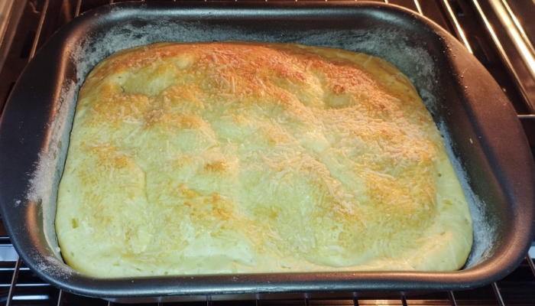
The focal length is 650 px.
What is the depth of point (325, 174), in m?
0.479
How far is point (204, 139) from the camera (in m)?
0.491
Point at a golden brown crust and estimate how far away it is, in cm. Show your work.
Location: (254, 164)
Edge pixels: (68, 155), (456, 180)
Apparent span = sqrt((456 - 68)^2 + (180 - 155)^2) = 389 px
Actual span ≈ 29.0 cm
Distance from the camera = focal length * actual span / apparent span = 650 * 29.0 / 389 = 48.5 cm
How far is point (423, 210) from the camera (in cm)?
47.4
